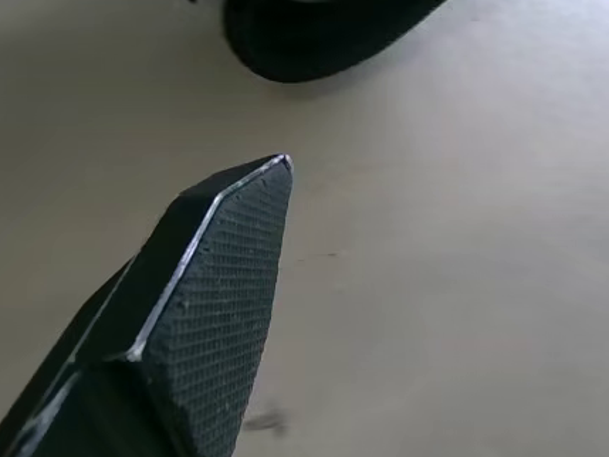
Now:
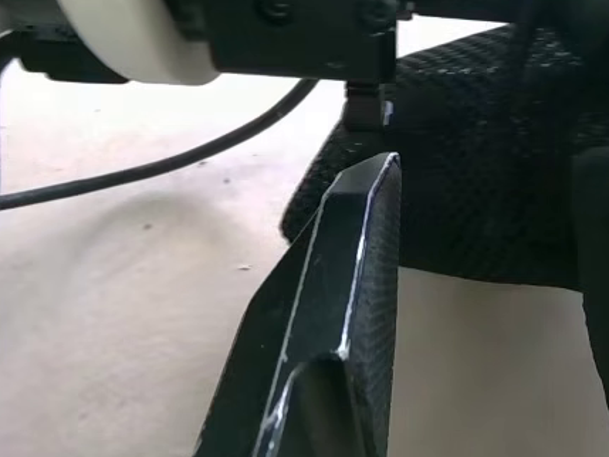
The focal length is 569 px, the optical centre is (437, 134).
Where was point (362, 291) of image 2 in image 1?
on the gripper
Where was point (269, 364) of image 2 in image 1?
on the gripper
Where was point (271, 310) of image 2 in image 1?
on the gripper
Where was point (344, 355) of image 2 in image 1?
on the gripper
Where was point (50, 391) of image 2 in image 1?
out of view
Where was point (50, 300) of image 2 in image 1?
out of view
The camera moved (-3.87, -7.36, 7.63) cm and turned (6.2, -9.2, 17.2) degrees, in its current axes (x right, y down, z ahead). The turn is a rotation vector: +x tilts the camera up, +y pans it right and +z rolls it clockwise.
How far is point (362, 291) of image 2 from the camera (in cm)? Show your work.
Same point in image 1: it moves with the camera, so can't triangulate
Depth ≈ 6.4 cm
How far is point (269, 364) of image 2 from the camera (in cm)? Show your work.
Same point in image 1: it moves with the camera, so can't triangulate
Depth ≈ 5.7 cm
